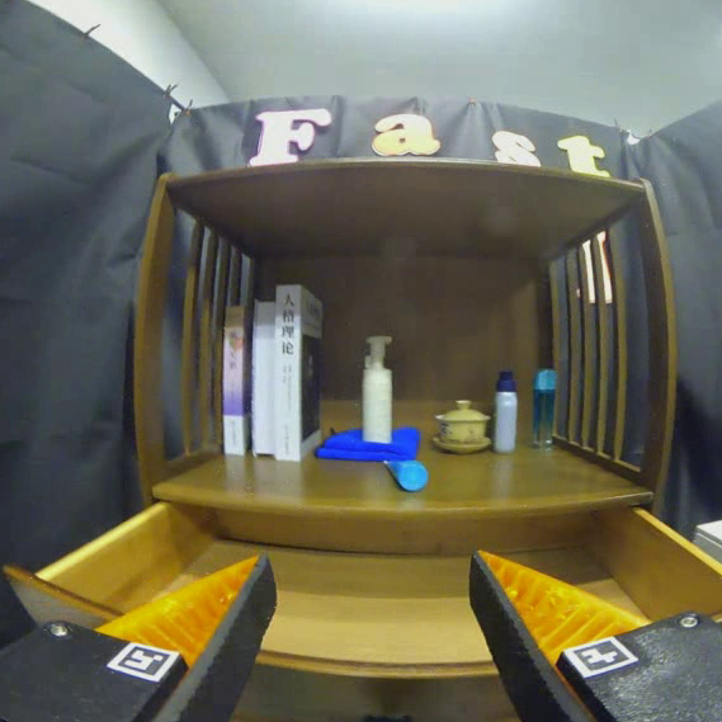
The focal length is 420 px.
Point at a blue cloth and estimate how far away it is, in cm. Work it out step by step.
Position in the image: (340, 447)
Edges: (320, 446), (419, 443)
Span in pixels = √((419 − 320)² + (446 − 443)²) = 99 px
Actual span ≈ 13.8 cm
Distance from the camera = focal length × actual span / span in pixels = 420 × 13.8 / 99 = 58.5 cm
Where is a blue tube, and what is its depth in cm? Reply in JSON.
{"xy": [409, 472], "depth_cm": 42.3}
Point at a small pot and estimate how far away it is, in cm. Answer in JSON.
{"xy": [459, 421], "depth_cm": 58.4}
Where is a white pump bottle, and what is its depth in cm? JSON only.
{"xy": [374, 377], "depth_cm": 60.2}
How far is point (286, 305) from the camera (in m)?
0.538
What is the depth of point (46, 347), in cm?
76.1
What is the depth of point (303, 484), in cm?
44.3
